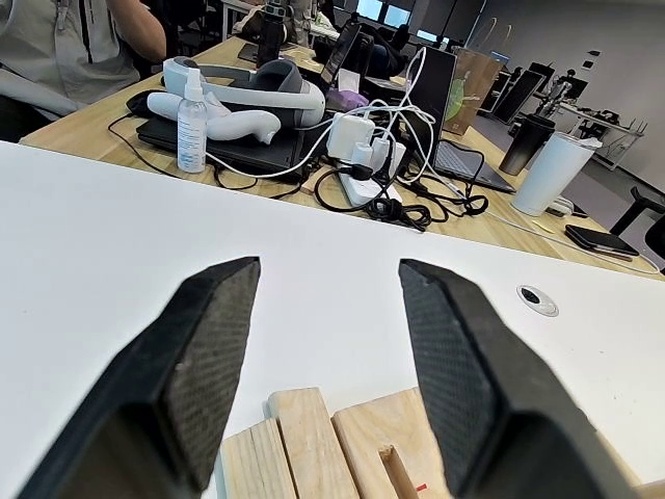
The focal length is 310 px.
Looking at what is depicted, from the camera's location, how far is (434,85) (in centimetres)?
68.3

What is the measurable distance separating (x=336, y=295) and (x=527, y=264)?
367mm

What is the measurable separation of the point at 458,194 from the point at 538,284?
0.278m

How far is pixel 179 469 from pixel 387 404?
7.86 inches

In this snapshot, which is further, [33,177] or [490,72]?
[490,72]

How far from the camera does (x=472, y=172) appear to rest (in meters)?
0.828

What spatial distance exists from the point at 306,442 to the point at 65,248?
277 mm

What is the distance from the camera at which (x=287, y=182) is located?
0.532m

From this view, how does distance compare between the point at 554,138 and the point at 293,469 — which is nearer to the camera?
the point at 293,469

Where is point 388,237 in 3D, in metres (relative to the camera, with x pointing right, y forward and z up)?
(0.086, 0.473, 0.032)

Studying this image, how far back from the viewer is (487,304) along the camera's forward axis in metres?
0.068

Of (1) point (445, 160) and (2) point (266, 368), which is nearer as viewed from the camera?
(2) point (266, 368)

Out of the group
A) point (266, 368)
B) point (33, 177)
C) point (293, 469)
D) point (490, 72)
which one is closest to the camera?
point (293, 469)

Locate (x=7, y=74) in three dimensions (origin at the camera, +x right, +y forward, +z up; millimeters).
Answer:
(-777, 728, 442)

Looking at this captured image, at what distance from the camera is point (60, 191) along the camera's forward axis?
349 mm

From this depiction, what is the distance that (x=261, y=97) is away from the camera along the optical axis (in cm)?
55.4

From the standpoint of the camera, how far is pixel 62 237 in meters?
0.301

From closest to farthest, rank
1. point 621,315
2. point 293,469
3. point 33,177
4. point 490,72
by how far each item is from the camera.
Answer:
point 293,469
point 33,177
point 621,315
point 490,72

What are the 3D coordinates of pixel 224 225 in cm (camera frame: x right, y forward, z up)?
(-13.1, 38.8, 4.1)

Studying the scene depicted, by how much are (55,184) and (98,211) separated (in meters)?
0.070

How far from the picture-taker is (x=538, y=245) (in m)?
0.612

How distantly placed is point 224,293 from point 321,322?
24.2 cm

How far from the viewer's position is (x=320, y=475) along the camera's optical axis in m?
0.190
